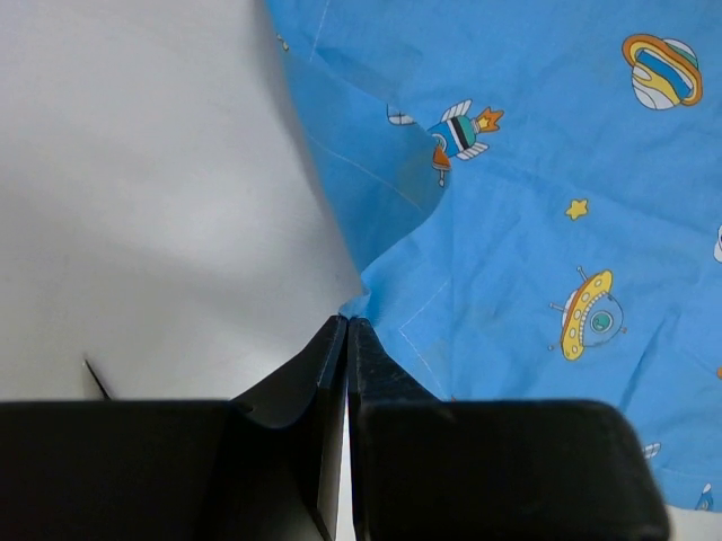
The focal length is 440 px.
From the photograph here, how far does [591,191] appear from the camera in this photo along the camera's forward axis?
24.6cm

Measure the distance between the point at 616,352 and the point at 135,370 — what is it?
10.90 inches

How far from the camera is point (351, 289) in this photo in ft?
0.76

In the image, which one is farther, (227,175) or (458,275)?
(458,275)

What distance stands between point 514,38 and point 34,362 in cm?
28.1

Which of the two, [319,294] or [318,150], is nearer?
[318,150]

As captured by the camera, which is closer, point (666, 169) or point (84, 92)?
point (84, 92)

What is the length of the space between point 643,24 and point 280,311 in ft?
0.80

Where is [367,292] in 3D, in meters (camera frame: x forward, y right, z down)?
(0.173, 0.001, 0.006)

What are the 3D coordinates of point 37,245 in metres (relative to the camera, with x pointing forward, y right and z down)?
(0.196, -0.147, -0.014)

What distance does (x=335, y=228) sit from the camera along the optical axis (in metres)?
0.22

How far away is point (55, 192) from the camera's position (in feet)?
0.63

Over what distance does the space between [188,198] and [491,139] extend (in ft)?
0.50

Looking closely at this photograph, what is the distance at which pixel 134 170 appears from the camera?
19.8 centimetres

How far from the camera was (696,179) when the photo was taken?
25.9 centimetres

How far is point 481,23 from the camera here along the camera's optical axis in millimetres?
213

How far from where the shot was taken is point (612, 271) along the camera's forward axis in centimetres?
26.0

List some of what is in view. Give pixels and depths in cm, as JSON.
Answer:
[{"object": "mat", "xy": [530, 180], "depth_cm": 23.7}]
